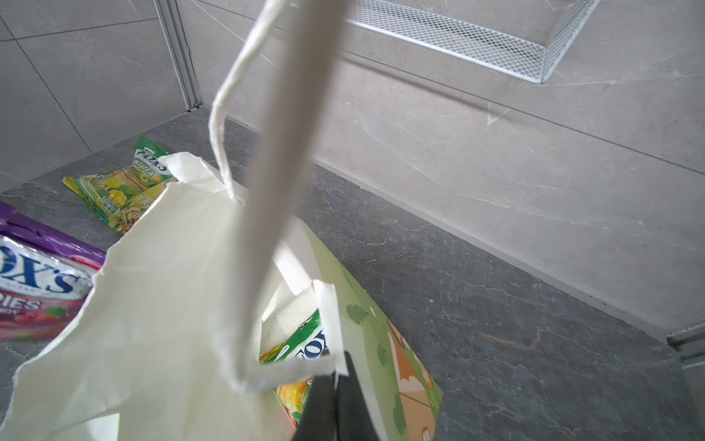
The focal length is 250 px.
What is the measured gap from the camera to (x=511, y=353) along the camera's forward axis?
14.35 inches

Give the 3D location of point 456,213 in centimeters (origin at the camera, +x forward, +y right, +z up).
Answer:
(51.0, 24.8, 1.4)

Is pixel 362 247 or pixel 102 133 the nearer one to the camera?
pixel 362 247

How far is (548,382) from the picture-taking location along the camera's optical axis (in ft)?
1.13

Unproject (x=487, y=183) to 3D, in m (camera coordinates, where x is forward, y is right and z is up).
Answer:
(0.447, 0.273, 0.063)

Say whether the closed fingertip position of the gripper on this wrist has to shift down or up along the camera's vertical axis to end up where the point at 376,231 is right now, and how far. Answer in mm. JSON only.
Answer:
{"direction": "up", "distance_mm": 31}

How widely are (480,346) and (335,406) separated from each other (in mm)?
388

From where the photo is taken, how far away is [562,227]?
0.42 meters

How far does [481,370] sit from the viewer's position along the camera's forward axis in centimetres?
34.5

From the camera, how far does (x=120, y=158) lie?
20.84 inches

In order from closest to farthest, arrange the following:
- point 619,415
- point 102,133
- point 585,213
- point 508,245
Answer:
point 619,415
point 585,213
point 508,245
point 102,133

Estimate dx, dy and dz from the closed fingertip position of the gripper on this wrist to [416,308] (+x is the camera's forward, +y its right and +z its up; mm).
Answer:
(297, 126, -81)

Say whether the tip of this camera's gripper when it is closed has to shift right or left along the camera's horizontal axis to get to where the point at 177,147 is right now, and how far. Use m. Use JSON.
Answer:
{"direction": "left", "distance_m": 0.370}

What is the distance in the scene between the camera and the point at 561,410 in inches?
12.81

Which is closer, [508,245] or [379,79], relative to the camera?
[379,79]

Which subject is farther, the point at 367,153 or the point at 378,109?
the point at 367,153

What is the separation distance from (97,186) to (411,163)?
57.1 cm

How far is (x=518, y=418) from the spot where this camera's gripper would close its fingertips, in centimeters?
37.0

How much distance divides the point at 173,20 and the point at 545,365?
0.99m

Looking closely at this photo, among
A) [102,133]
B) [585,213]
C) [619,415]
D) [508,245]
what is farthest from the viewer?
[102,133]

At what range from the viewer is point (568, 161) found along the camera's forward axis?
368 mm

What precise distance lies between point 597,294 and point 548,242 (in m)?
0.13

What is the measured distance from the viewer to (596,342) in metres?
0.39

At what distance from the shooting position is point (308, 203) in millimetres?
507

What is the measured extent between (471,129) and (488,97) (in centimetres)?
4.9

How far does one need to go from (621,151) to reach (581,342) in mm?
273

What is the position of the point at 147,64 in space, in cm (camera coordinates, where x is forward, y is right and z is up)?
(61.4, -47.3, 36.6)
